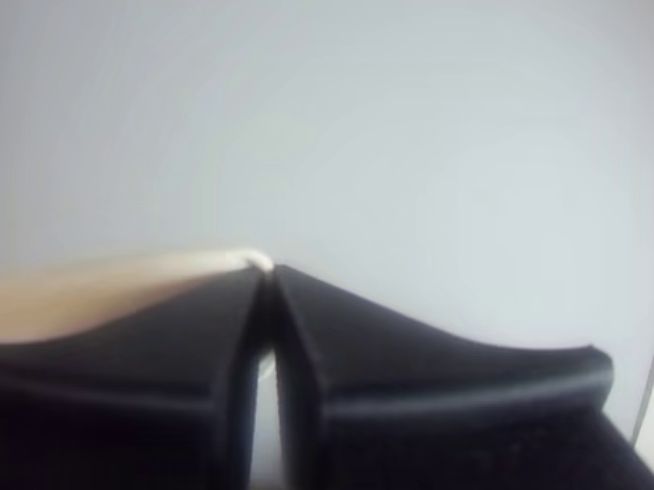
the framed white board located at (x=300, y=82) further than 60 centimetres from cam

yes

Quick one: pixel (x=584, y=198) or pixel (x=171, y=189), which is farther out from the camera?

pixel (x=171, y=189)

the depth at pixel (x=574, y=177)? In centimetres, please. No need to be exact. Say it as you would aloud.

seventy-six centimetres

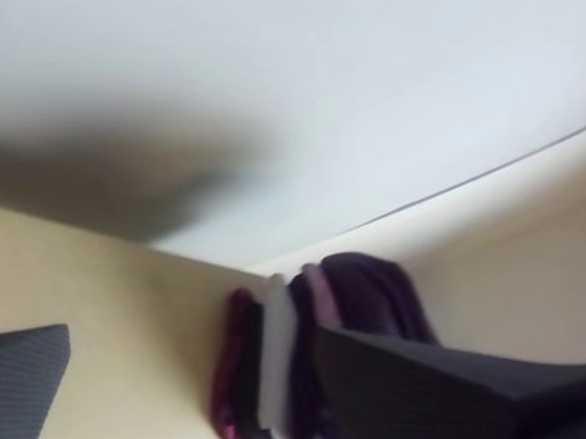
pixel (x=258, y=82) further than 90 centimetres from cam

no

Quick one: pixel (x=85, y=253) or pixel (x=523, y=150), which is farther out from the camera?

pixel (x=523, y=150)

the depth at pixel (x=435, y=41)? In centimetres, please. No need to be exact. Say it as you would aloud.

forty-four centimetres

